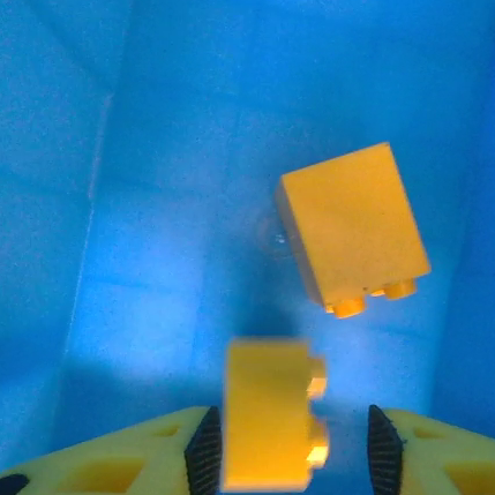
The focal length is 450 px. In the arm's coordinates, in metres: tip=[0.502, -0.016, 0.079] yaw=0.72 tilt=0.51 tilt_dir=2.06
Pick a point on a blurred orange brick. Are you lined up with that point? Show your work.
Blurred orange brick: at (265, 417)
Going straight down, the gripper lands at: (285, 406)
Gap right in the picture ≈ -0.005 m
Gap up in the picture ≈ -0.002 m
Picture right, in the arm's axes = (cos(yaw), sin(yaw)) = (cos(0.72), sin(0.72)) = (0.752, 0.659)
Picture up, in the arm's axes = (-sin(yaw), cos(yaw)) = (-0.659, 0.752)
Move = gap right × picture right + gap up × picture up = -0.005 × (0.752, 0.659) + (-0.002) × (-0.659, 0.752) = (-0.002, -0.005) m
Goal = tip + move = (0.502, -0.016) + (-0.002, -0.005) = (0.500, -0.021) m
Distance to move = √((-0.002)² + (-0.005)²) = 0.005 m
Lined up (within 0.02 m)? 0.005 < 0.02, so yes
